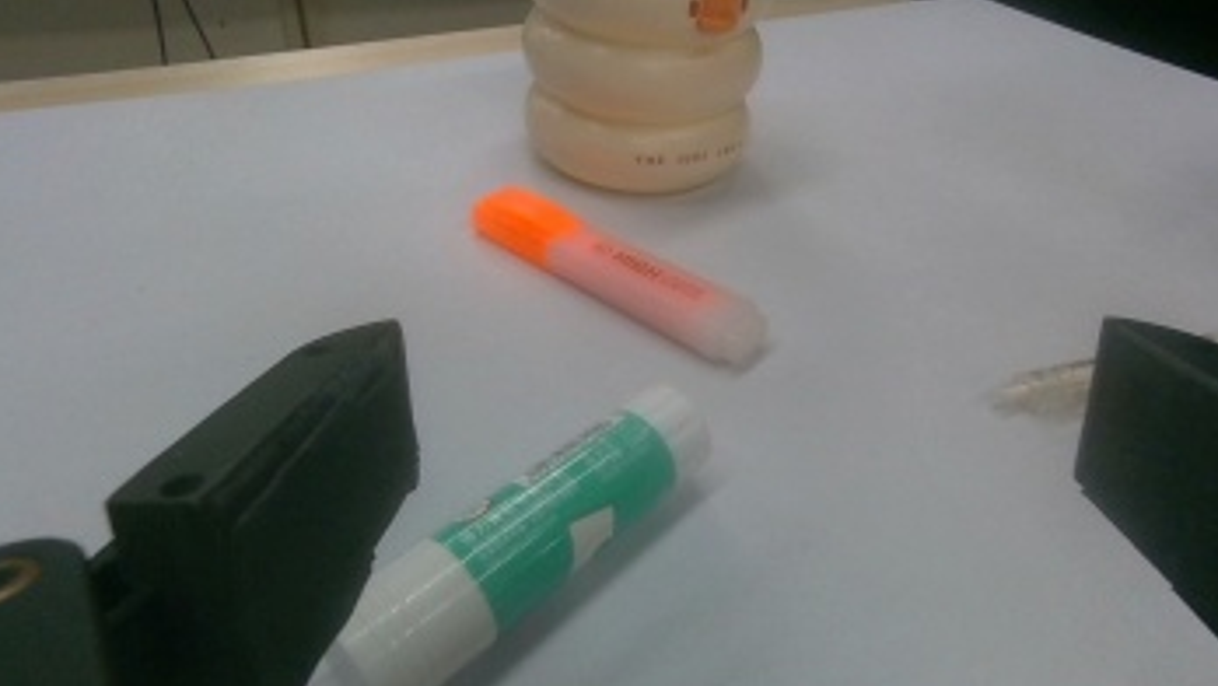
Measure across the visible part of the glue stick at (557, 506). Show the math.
Real size ~ 9.6 cm
Edges: (346, 682), (686, 401)
Apparent size = sqrt((686 - 346)**2 + (682 - 401)**2) = 441 px
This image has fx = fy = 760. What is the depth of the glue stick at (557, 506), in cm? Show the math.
Distance from the camera = focal length * real size / apparent size = 760 * 9.6 / 441 = 16.5 cm
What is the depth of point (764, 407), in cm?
23.3
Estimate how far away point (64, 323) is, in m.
0.232
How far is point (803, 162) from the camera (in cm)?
37.0
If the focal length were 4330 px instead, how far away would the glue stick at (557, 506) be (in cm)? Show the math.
Distance from the camera = focal length * real size / apparent size = 4330 * 9.6 / 441 = 94.3 cm
